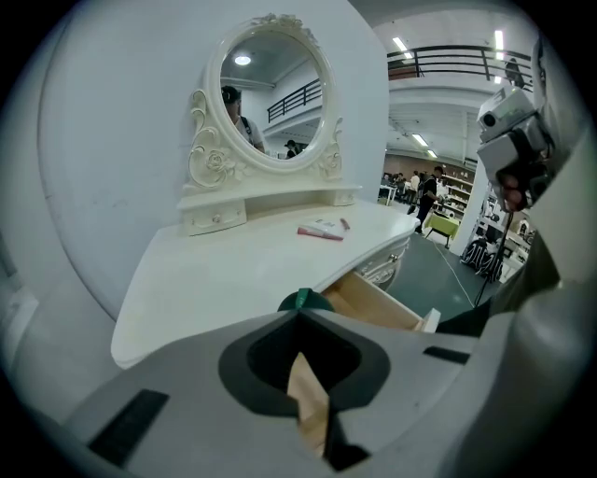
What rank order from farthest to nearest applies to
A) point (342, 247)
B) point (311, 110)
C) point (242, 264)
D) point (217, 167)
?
point (311, 110)
point (217, 167)
point (342, 247)
point (242, 264)

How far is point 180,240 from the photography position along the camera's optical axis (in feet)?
1.042

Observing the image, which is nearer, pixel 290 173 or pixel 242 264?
pixel 242 264

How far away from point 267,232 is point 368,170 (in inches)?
34.76

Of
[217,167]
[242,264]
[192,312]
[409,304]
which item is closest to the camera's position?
[192,312]

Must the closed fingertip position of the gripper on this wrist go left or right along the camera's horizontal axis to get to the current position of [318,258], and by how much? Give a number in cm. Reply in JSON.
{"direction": "right", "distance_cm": 3.5}

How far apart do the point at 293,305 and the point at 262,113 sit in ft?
23.753

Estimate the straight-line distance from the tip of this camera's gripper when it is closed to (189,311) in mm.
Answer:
176

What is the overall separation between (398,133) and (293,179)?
17.417 ft

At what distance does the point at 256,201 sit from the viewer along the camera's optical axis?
50.3 cm

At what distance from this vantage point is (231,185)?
0.437 m

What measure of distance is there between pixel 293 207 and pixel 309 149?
0.879 ft

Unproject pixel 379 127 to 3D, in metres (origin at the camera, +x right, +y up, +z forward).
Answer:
(0.576, 0.793, 0.746)

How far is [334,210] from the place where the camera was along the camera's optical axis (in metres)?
0.558

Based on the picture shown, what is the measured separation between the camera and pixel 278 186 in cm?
49.5

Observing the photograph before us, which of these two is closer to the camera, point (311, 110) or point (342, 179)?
point (342, 179)

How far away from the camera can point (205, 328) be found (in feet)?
0.474

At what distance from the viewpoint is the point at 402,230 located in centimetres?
41.1

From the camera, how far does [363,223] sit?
442 mm

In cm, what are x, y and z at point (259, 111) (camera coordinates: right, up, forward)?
(-154.9, 536.5, 453.9)

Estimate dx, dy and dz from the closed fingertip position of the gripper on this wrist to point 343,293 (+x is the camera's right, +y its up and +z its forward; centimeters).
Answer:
(11.7, -9.0, 24.5)

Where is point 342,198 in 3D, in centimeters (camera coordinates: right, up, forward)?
(20.7, 19.0, 60.6)

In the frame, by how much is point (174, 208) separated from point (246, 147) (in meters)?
0.314

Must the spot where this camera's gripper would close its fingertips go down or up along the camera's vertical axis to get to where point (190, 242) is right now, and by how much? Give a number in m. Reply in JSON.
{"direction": "up", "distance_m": 0.048}

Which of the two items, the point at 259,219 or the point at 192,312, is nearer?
the point at 192,312

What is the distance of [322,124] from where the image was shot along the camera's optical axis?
0.537 m

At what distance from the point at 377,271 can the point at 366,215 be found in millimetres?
224
